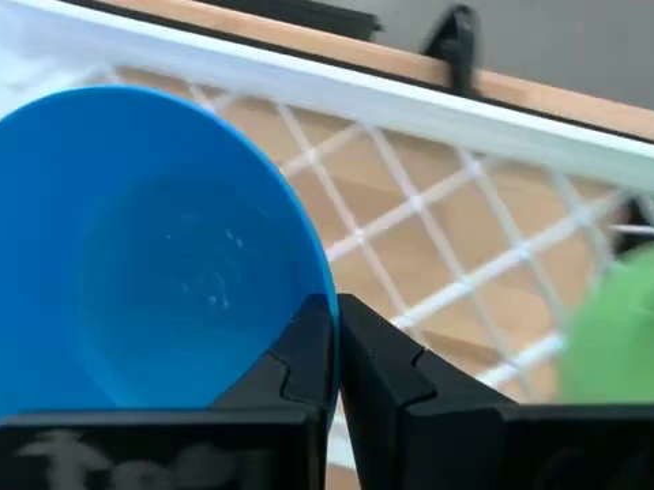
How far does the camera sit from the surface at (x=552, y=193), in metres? ~0.310 metres.
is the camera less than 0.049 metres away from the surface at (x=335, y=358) Nope.
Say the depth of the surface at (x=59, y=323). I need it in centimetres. ~14.4 centimetres.
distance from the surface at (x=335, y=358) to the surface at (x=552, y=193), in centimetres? ~27.2 centimetres.
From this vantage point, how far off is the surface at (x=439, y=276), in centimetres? ~31.1 centimetres.
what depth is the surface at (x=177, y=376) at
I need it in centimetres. ~14.8 centimetres.
